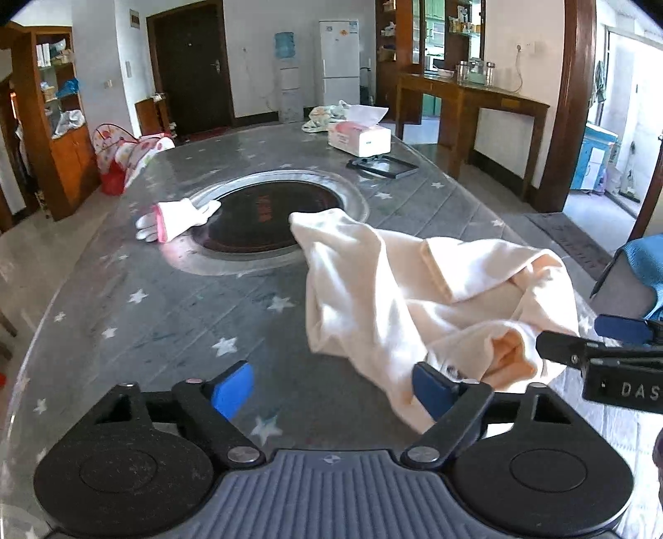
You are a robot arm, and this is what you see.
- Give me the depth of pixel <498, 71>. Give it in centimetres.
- 166.6 centimetres
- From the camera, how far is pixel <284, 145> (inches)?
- 27.2 inches
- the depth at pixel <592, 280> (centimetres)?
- 127.5 centimetres
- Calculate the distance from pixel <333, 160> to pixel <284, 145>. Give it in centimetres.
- 17.9 centimetres
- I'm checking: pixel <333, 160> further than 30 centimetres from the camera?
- yep
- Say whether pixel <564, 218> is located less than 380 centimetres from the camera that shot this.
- yep
